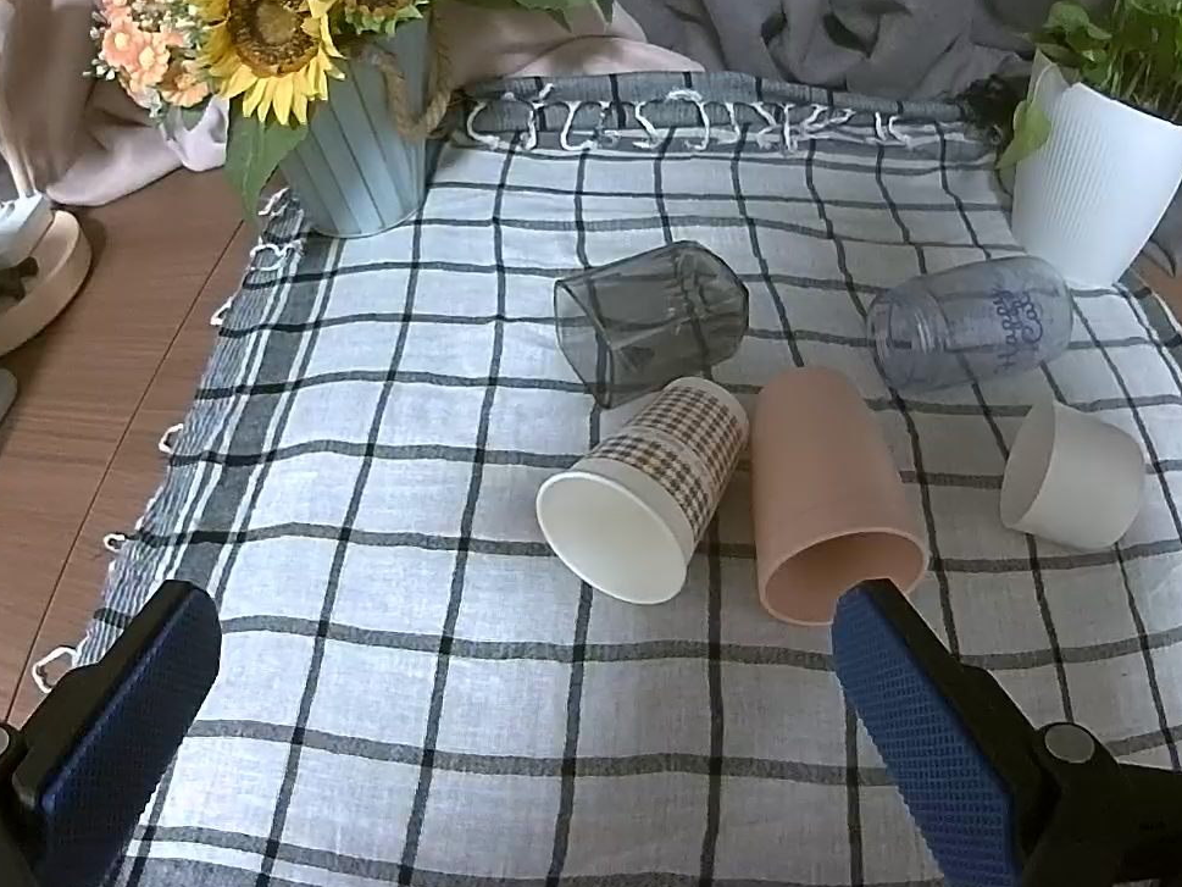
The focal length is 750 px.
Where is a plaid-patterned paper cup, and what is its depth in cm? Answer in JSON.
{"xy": [626, 516], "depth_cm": 29.6}
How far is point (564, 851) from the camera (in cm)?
25.1
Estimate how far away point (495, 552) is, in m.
0.352
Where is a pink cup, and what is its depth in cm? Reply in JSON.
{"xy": [828, 500], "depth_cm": 27.9}
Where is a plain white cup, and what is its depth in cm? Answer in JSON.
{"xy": [1072, 483], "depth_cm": 28.2}
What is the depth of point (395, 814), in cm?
26.6
